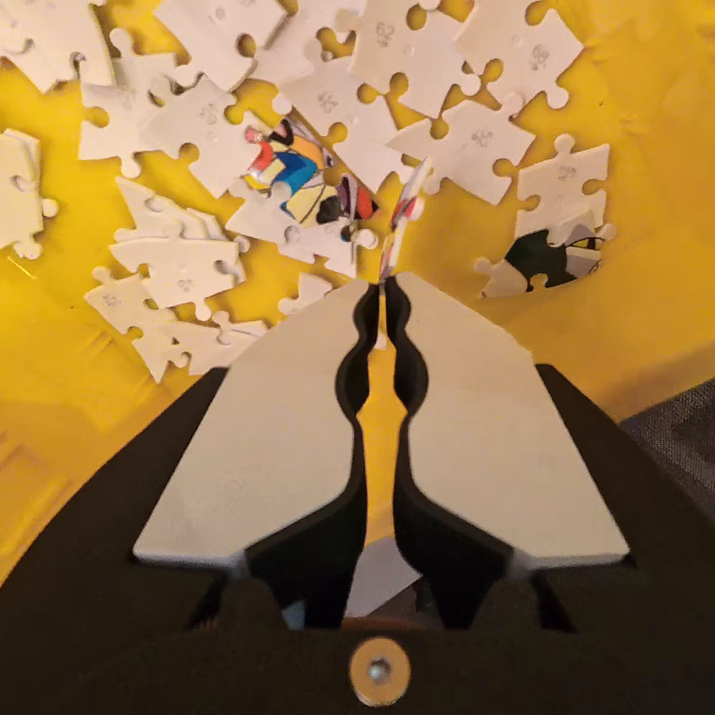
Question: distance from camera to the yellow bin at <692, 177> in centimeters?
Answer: 12.1

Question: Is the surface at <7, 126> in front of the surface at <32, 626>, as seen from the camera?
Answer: No

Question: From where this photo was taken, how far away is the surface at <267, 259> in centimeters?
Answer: 16.8

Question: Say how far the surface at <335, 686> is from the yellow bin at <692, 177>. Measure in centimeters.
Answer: 13.7

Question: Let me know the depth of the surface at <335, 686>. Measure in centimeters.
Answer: 5.1

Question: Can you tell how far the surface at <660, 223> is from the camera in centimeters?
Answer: 15.0

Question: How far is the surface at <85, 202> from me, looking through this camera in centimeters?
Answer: 16.1

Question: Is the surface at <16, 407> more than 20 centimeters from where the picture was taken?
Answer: No

